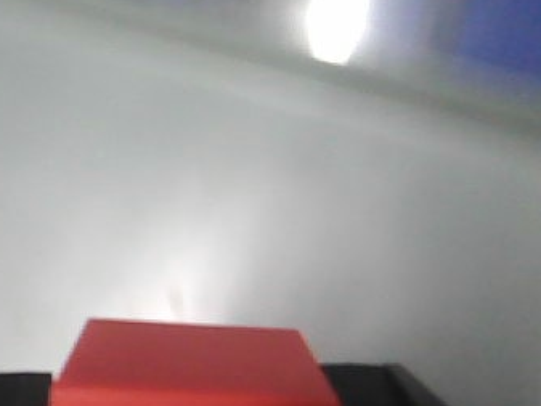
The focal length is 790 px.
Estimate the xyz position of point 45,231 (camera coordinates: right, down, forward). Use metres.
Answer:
(-0.072, 0.009, 0.250)

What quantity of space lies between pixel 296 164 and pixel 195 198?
33 millimetres

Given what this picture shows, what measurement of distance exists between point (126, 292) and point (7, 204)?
0.050 metres

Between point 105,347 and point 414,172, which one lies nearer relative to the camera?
point 105,347

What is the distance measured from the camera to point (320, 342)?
0.238 m

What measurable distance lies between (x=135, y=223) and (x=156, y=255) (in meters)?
0.012

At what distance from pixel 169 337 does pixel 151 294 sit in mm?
139

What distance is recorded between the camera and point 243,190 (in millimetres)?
245

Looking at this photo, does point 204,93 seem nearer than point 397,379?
No

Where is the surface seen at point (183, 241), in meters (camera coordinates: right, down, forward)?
(-0.027, 0.012, 0.246)

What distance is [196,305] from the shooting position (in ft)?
0.793

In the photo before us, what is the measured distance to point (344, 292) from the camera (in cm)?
23.8

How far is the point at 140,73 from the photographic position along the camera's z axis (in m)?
0.250

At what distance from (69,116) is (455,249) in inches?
4.94

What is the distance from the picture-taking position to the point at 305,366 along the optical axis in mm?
101

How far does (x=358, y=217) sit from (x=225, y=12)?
3.09 inches

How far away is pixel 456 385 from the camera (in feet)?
0.758

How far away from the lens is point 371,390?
0.104 m

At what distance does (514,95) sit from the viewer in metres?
0.243

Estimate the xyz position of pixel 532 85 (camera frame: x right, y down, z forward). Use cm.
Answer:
(7.7, -3.5, 24.8)
